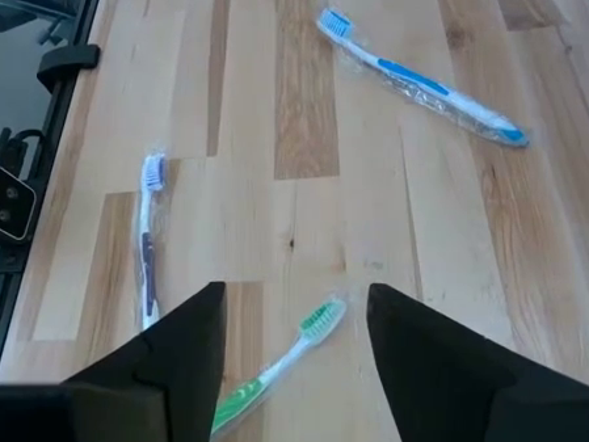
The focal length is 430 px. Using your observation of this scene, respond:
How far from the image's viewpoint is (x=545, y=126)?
0.294m

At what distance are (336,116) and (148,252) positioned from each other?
167 millimetres

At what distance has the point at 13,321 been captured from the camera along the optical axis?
276 mm

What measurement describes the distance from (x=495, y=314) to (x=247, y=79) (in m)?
0.247

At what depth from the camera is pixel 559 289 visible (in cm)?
24.7

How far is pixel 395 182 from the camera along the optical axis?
0.948 feet

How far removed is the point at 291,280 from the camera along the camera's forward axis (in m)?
0.268

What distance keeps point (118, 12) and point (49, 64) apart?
87 millimetres

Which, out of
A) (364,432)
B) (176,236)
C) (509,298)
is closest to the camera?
(364,432)

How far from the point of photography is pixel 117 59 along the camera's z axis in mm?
379

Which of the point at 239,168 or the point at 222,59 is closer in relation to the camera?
the point at 239,168

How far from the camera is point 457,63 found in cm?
32.7

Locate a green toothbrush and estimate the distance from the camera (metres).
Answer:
[281, 367], 0.241 metres

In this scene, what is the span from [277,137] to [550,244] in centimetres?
18.8

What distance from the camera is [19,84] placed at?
1565 millimetres

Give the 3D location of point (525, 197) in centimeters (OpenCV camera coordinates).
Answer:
(14.1, -1.4, 27.4)

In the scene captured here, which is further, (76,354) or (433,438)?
(76,354)

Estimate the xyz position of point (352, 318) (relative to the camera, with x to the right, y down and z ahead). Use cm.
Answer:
(3.3, 5.7, 25.3)
